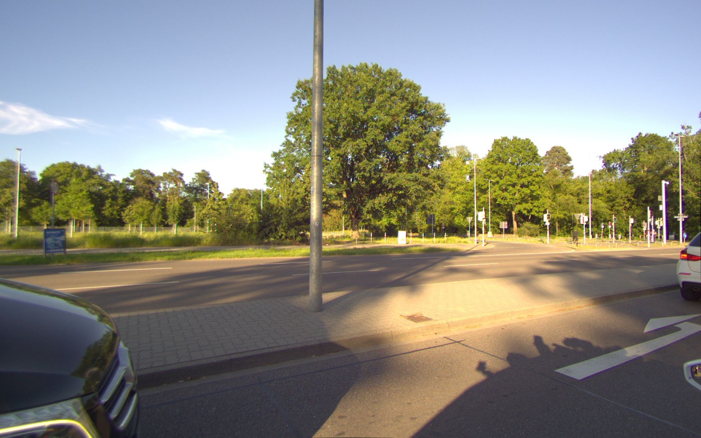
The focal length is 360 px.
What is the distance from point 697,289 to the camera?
24.2 ft

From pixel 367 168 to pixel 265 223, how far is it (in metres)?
12.9

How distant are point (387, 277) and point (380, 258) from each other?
5.50 m

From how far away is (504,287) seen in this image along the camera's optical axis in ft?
24.6

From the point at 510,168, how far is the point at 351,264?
7120cm

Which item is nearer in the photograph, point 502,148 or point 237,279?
point 237,279

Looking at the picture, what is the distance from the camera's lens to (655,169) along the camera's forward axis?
65.0 meters

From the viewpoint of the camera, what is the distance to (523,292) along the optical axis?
23.4 ft

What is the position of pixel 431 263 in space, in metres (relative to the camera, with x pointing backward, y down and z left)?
(-13.08, 1.47, -2.83)

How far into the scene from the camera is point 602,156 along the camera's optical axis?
79.3m

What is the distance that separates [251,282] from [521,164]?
75914 mm

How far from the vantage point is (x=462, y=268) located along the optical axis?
11771 millimetres

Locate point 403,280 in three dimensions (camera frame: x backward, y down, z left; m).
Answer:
(-8.98, 1.41, -1.27)

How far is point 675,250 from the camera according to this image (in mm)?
7129

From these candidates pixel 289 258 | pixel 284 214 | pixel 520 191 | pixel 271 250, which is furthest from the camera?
pixel 520 191

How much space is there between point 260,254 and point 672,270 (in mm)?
14328

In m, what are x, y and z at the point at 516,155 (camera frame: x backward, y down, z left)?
(-76.45, -13.48, -34.69)

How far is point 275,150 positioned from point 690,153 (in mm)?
70628

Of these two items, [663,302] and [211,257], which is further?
[211,257]

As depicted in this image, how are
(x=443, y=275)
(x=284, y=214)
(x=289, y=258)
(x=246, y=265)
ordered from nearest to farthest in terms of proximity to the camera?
(x=443, y=275)
(x=246, y=265)
(x=289, y=258)
(x=284, y=214)

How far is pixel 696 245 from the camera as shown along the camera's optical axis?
6.95 metres

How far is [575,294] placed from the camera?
708cm

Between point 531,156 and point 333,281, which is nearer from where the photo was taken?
point 333,281
